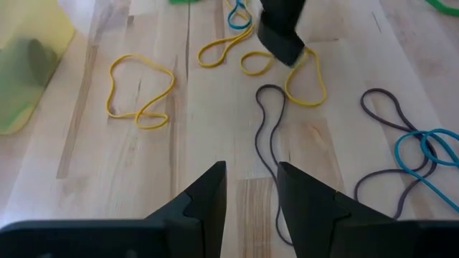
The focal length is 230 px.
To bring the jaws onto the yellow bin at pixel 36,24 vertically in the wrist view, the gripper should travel 0.080 m up.
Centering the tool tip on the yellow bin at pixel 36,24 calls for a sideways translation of 0.234 m left.
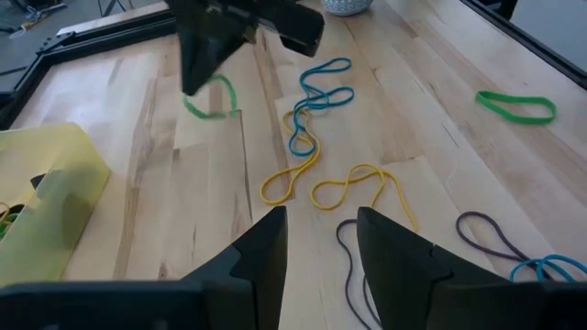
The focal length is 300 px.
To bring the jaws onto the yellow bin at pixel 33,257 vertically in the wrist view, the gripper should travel 0.100 m down.
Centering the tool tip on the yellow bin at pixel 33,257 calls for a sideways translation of 0.232 m left.
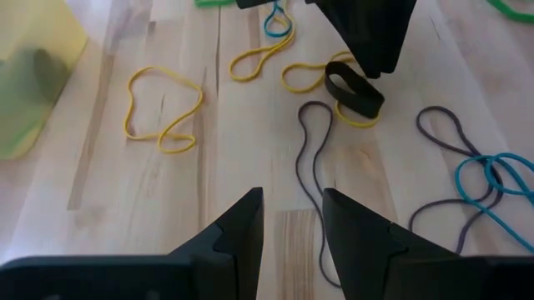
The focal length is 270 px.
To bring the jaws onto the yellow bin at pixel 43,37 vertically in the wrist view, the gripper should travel 0.073 m up.
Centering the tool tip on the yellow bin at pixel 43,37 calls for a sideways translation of 0.234 m left.
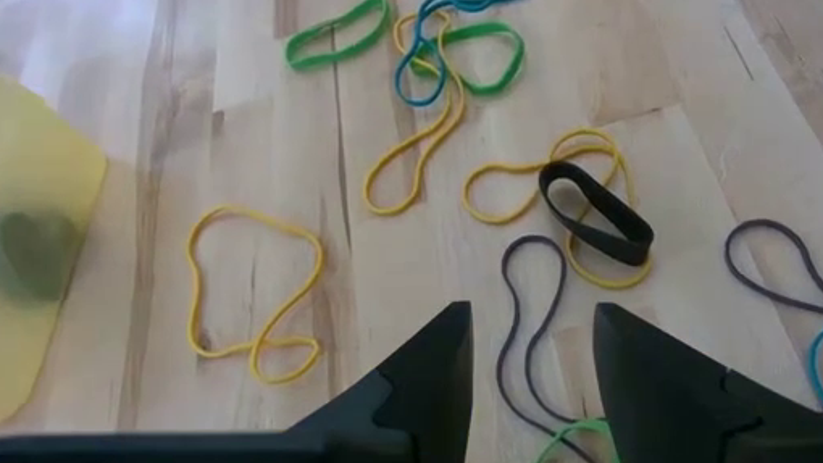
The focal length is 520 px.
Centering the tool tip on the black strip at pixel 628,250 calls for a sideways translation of 0.047 m right.
